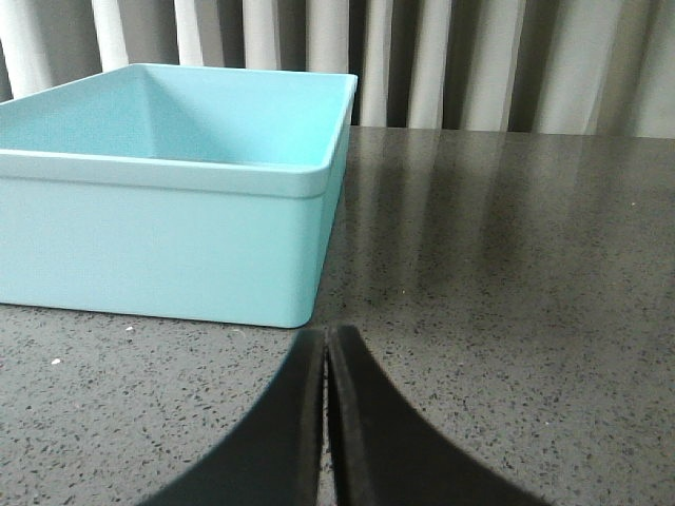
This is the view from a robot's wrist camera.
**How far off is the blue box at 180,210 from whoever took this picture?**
Roughly 27.0 cm from the viewpoint.

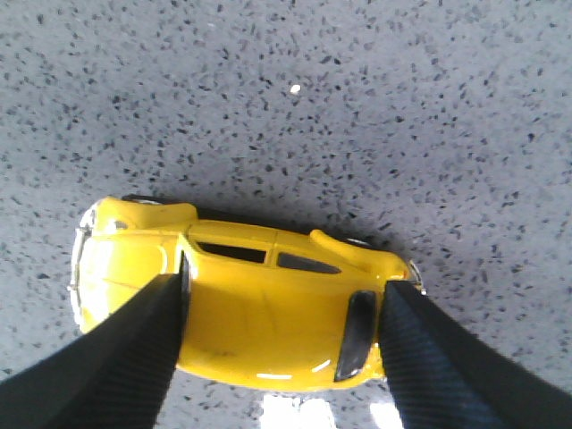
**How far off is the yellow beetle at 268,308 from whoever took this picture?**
Roughly 10.4 cm from the viewpoint.

